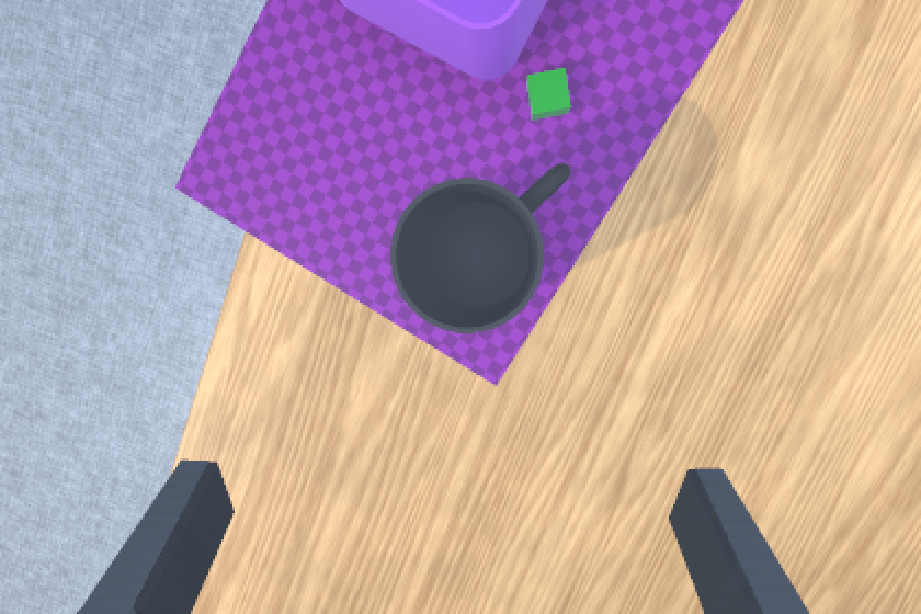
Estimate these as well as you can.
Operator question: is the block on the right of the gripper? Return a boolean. true
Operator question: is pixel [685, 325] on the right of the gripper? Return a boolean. true
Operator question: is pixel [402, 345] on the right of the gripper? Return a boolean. false
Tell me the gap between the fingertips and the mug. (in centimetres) 27
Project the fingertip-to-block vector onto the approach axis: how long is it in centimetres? 29
